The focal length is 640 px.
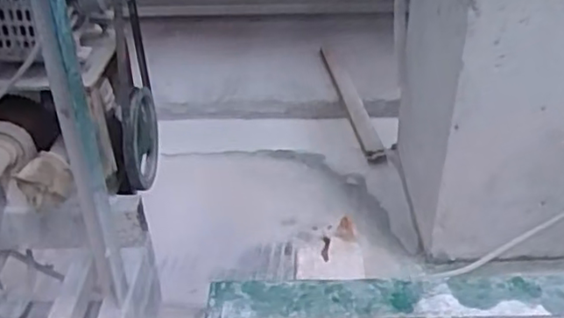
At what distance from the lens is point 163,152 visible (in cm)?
225.7

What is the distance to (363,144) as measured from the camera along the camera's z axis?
85.93 inches

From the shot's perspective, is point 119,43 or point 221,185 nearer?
point 119,43

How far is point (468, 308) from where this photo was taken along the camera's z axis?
69.9cm

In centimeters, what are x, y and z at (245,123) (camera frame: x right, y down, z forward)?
(-14.0, -13.5, 247.3)

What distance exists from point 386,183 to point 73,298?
114.4cm

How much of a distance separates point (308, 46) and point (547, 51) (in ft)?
5.11

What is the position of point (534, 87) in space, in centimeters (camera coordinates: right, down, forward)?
(57.6, -16.4, 144.2)

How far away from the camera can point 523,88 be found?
56.89 inches

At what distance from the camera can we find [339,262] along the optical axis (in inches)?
34.84

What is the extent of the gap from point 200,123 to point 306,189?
21.92 inches

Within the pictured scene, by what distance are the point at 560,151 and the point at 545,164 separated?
4.7 centimetres

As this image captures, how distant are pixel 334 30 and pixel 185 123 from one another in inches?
34.32

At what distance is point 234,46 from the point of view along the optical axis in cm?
286.4

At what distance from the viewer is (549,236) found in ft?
5.41

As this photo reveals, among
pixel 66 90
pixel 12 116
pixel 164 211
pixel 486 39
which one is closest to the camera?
pixel 66 90

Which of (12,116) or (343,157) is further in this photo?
(343,157)

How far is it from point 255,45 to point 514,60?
5.252 ft

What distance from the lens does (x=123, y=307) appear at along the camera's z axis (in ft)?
3.84

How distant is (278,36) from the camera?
2.92m

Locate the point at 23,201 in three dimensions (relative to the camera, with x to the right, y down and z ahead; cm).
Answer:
(-49.3, 8.2, 123.3)

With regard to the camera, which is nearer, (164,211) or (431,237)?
(431,237)

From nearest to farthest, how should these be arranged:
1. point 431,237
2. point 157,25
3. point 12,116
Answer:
point 12,116
point 431,237
point 157,25
